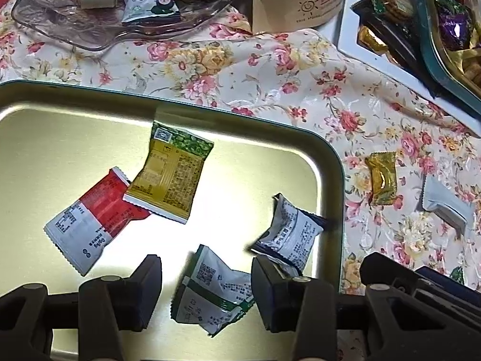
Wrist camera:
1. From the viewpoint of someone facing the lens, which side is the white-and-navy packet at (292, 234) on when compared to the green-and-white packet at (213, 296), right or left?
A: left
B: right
A
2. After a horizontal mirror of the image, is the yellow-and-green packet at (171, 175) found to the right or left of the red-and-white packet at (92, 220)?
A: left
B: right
A
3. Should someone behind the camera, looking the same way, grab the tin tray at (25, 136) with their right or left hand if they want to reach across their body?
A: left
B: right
B
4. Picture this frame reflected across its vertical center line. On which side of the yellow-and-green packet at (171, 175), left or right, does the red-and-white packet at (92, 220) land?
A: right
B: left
A
